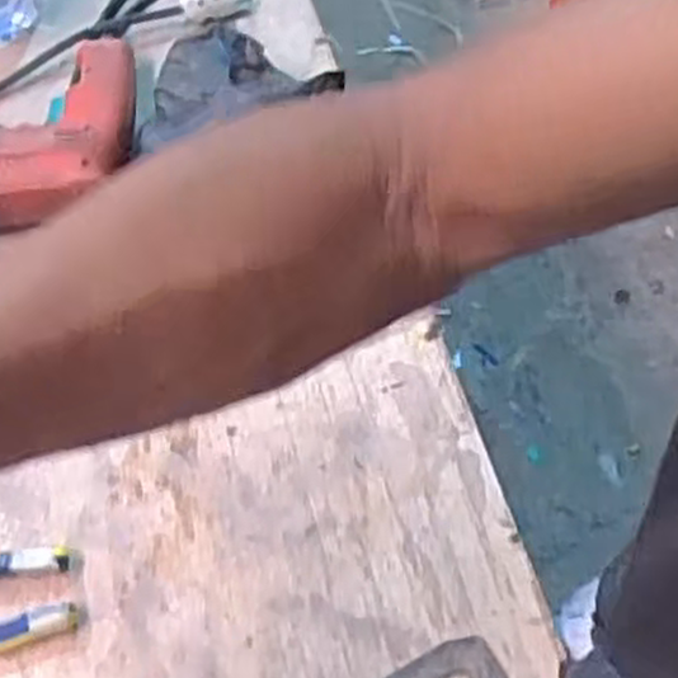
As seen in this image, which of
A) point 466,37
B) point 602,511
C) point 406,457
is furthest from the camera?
point 466,37

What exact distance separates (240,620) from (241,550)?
0.134 feet

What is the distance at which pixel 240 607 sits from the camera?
612 mm

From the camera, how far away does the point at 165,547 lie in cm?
62.4

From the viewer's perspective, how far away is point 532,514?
1.500m

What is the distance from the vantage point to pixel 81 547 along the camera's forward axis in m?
0.618

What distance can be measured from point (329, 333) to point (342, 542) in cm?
30.9

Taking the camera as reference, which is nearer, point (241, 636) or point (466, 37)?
point (241, 636)

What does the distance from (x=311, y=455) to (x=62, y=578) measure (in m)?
0.169

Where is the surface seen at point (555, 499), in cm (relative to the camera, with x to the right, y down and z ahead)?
(31.1, 22.9, 149.9)

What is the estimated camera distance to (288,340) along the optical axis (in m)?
0.343

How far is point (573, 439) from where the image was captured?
150.9 cm

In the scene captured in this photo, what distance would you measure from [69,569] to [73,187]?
10.26 inches

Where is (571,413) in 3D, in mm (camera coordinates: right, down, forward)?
(340, 107, 1513)

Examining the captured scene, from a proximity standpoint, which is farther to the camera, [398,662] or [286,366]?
[398,662]

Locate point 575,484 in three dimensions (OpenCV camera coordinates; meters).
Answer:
(0.341, 0.208, 1.506)

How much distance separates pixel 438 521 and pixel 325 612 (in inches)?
3.52

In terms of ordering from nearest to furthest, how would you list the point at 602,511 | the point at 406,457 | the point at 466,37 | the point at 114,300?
the point at 114,300
the point at 406,457
the point at 602,511
the point at 466,37

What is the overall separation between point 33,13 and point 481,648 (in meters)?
0.614

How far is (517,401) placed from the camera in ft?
4.955

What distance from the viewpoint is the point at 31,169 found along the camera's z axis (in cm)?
69.1

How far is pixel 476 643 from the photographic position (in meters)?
0.601

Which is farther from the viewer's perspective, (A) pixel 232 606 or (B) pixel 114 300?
(A) pixel 232 606
